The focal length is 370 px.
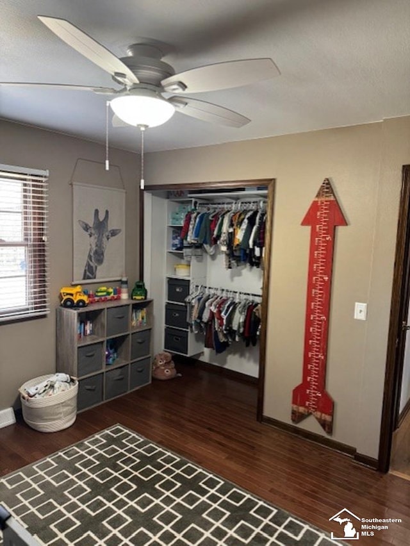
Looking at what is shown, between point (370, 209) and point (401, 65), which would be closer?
point (401, 65)

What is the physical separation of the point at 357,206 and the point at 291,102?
36.7 inches

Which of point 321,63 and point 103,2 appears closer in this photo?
point 103,2

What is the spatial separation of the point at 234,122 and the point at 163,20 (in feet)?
1.93

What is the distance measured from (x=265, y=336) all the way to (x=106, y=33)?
2.51 meters

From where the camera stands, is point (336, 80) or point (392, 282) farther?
point (392, 282)

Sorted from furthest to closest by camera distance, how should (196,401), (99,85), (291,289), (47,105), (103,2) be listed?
(196,401), (291,289), (47,105), (99,85), (103,2)

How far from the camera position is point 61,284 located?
353 centimetres

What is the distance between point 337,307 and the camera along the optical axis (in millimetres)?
2910

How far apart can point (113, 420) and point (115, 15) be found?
9.76 feet

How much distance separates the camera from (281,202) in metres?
3.15

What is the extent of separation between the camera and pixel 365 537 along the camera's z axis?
211 centimetres

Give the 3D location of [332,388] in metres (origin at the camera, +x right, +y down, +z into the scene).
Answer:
(1.01, 0.91, 2.97)

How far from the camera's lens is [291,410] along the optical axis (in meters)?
3.19

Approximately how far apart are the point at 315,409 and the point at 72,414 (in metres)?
2.03

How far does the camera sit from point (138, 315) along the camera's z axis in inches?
158

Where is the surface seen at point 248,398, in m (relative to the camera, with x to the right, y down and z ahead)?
(0.45, 1.30, 3.86)

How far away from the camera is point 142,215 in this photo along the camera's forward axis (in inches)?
166

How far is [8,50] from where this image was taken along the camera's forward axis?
177 centimetres

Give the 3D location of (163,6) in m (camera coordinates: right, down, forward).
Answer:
(-0.15, -0.99, 1.40)

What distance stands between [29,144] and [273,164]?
2.09 metres

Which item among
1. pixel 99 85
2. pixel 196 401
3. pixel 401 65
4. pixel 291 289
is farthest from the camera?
pixel 196 401

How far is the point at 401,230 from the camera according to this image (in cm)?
253
